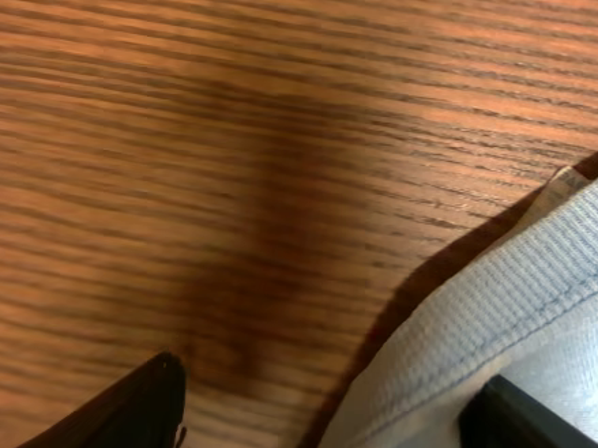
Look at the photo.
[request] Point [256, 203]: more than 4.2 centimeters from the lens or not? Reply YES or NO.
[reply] YES
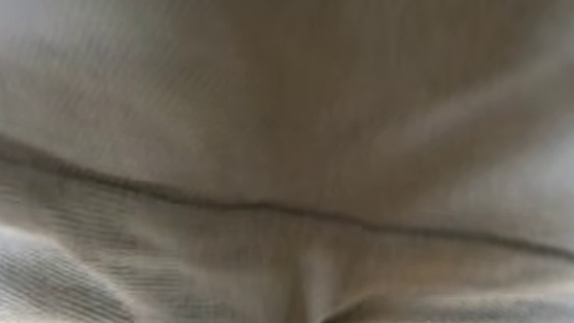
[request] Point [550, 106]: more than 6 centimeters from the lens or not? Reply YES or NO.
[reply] YES
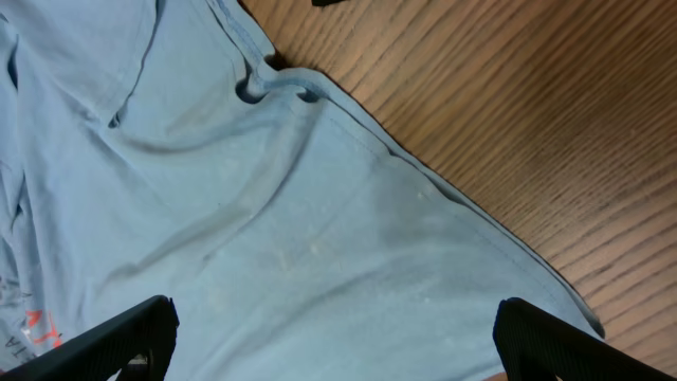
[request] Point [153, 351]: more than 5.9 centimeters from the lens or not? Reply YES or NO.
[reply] YES
